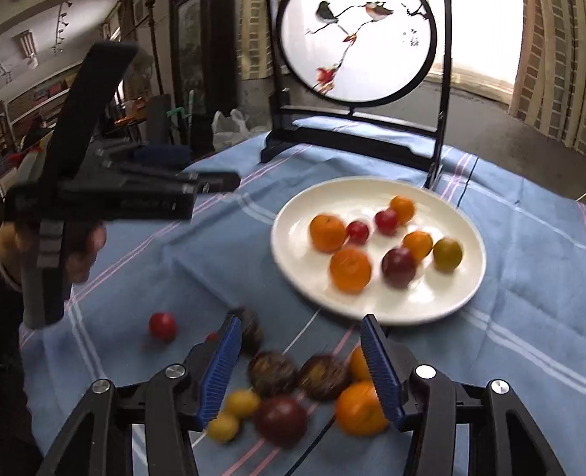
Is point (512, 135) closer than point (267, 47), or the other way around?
point (512, 135)

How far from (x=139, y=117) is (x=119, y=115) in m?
0.933

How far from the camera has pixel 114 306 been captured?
0.273 meters

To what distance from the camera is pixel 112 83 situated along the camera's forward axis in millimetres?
100

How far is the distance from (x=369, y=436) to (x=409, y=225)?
26.7 cm

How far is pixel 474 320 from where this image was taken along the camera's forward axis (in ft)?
0.716

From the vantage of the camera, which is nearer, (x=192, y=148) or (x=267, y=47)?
(x=267, y=47)

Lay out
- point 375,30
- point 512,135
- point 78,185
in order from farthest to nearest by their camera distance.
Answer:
point 512,135
point 375,30
point 78,185

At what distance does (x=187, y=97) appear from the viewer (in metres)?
1.580

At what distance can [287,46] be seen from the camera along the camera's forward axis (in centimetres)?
42.3

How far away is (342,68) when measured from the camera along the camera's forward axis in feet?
1.330

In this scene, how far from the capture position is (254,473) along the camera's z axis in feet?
0.454

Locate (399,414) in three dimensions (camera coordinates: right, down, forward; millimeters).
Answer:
(32, 52, 62)

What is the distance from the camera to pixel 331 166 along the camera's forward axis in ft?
1.632

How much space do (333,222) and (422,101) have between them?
96.7 cm

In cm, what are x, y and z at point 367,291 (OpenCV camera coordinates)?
(7.7, 5.4, 26.2)

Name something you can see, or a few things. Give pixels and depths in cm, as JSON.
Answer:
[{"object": "plum", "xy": [281, 417], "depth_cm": 15.0}, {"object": "white plate", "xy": [295, 240], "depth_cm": 32.2}, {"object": "red tomato", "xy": [163, 326], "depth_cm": 22.9}]

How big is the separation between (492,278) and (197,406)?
1.107 feet
